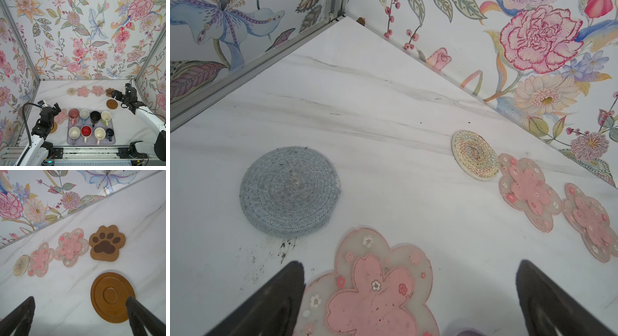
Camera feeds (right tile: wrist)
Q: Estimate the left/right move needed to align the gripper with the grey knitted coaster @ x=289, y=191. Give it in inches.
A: left by 6
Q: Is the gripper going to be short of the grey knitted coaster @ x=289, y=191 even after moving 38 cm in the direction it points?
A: no
